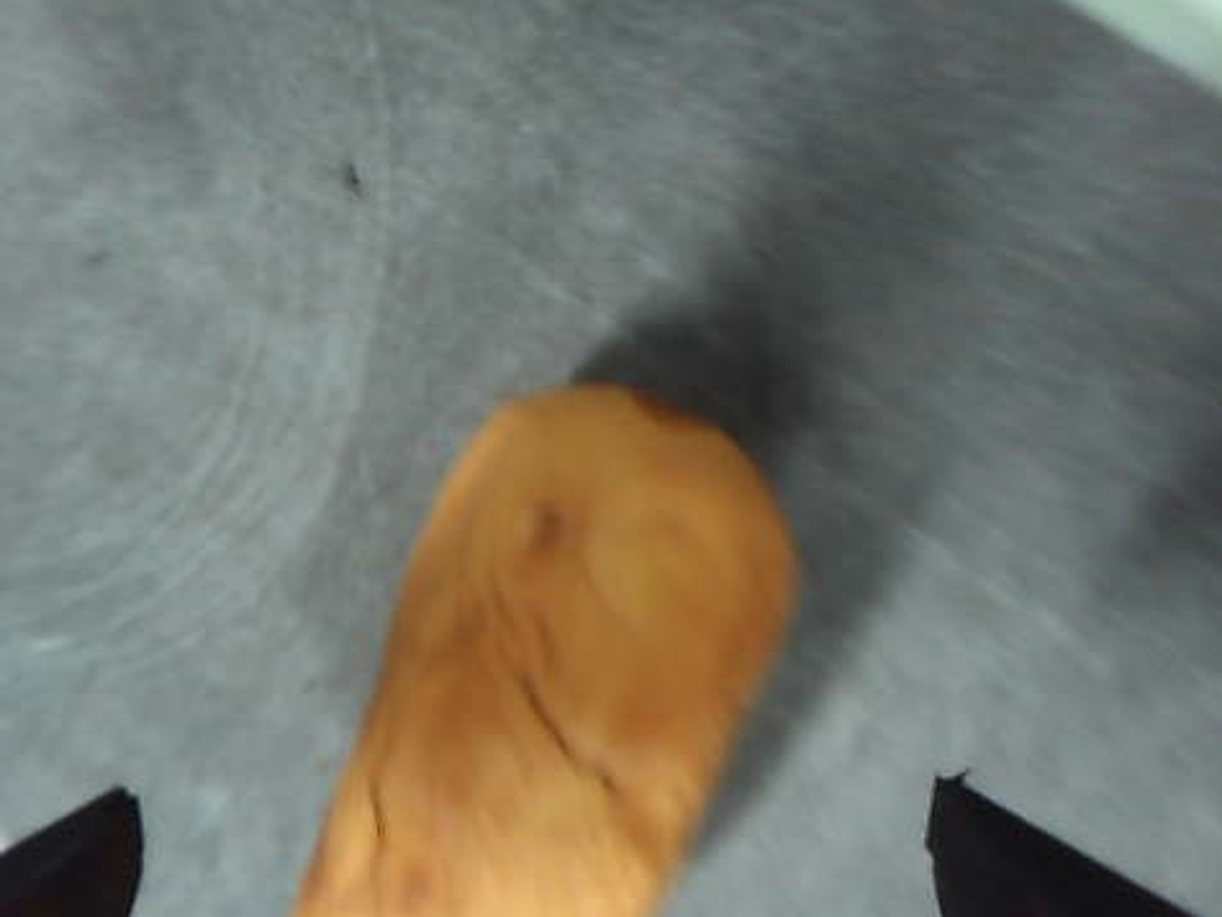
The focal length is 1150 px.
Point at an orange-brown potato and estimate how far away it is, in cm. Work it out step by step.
Pixel: (602, 576)
Edge pixels: (385, 656), (704, 798)
Apparent size = √((704 − 385)² + (798 − 656)²) = 349 px
Physical size ≈ 4.3 cm
Distance from the camera = focal length × physical size / apparent size = 1150 × 4.3 / 349 = 14.2 cm
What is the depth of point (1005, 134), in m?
0.150
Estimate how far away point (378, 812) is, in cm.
14.1
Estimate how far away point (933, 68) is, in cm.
15.1
